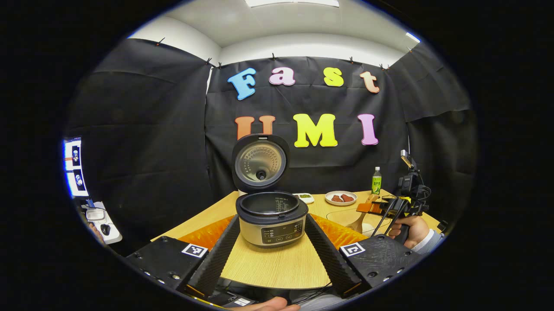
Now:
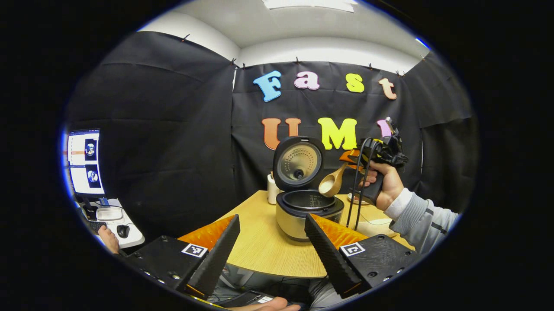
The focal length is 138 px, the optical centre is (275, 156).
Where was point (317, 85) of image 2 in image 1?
[292, 81]
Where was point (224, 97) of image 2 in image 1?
[198, 97]
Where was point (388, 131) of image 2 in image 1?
[370, 126]
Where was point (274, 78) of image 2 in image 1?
[249, 76]
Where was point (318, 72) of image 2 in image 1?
[294, 67]
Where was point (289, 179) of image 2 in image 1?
[251, 181]
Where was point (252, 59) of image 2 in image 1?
[230, 58]
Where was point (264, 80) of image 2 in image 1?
[238, 79]
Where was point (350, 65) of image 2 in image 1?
[329, 59]
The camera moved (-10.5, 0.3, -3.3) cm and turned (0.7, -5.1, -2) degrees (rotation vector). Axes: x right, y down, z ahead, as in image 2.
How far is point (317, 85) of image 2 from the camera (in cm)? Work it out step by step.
In image 1: (292, 81)
Lens distortion: too large to triangulate
Depth ≈ 100.4 cm
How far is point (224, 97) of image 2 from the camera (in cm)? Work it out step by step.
In image 1: (198, 97)
Lens distortion: too large to triangulate
Depth ≈ 100.7 cm
